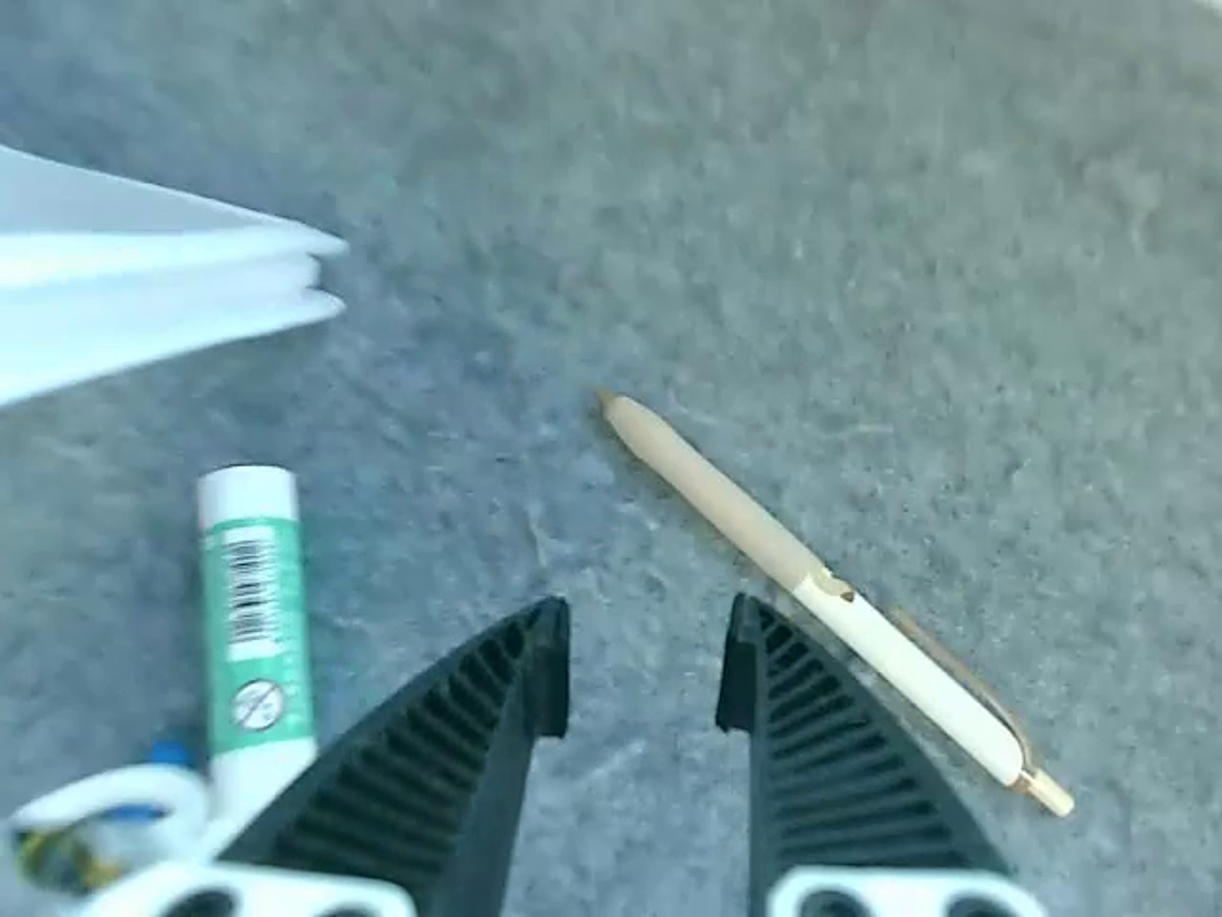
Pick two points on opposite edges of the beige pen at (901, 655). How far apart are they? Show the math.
Actual span ≈ 14.6 cm
Opposite edges: (609, 394), (1072, 808)
Span in pixels = √((1072 − 609)² + (808 − 394)²) = 621 px
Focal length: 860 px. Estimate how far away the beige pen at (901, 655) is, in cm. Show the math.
Distance from the camera = focal length × actual span / span in pixels = 860 × 14.6 / 621 = 20.2 cm
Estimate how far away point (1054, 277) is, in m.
0.248
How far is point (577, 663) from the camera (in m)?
0.199
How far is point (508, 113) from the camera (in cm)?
24.8
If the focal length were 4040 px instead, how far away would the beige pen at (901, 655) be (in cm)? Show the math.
Distance from the camera = focal length × actual span / span in pixels = 4040 × 14.6 / 621 = 95.0 cm
